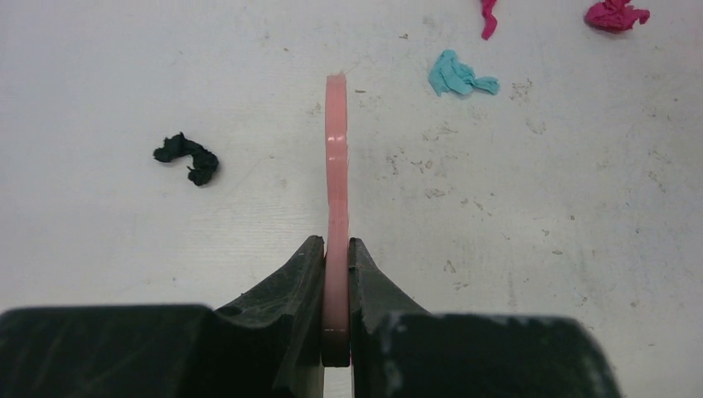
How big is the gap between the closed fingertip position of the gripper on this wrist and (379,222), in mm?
228

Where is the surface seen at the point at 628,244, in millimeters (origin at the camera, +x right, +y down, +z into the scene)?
(310, 45, 393)

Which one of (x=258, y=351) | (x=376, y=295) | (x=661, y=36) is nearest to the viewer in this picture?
(x=258, y=351)

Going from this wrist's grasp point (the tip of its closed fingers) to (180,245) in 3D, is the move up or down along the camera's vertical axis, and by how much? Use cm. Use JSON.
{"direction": "down", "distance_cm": 2.4}

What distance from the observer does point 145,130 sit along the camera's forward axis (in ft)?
1.223

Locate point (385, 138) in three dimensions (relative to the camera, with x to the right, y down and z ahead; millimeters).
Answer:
(40, -71, 395)

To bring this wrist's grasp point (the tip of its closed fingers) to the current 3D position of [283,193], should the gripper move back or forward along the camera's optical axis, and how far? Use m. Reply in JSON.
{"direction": "forward", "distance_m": 0.222}

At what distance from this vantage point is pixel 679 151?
42.5 cm

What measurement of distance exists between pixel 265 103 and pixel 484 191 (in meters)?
0.258

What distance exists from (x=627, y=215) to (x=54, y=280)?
600 millimetres

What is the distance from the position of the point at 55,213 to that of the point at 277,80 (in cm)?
26.0

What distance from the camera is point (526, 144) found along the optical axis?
0.409m

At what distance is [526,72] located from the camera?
43.0cm

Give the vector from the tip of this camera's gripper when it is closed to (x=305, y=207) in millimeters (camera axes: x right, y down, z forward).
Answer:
(-40, -13, 221)

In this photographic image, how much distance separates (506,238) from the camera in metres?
0.382

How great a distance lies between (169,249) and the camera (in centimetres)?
35.0

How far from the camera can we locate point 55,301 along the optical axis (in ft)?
1.087

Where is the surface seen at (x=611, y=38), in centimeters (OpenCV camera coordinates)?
(33.4, -21.0, 45.2)

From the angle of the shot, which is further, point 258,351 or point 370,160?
point 370,160

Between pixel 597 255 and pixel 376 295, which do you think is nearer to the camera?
pixel 376 295

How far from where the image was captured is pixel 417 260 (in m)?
0.369

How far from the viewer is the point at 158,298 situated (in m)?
0.340

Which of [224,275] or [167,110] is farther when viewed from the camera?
[167,110]

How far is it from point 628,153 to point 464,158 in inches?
7.98

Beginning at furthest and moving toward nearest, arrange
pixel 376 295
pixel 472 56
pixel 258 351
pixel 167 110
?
pixel 472 56, pixel 167 110, pixel 376 295, pixel 258 351

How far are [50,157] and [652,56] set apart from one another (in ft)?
2.327

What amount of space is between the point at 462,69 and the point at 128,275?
416 mm
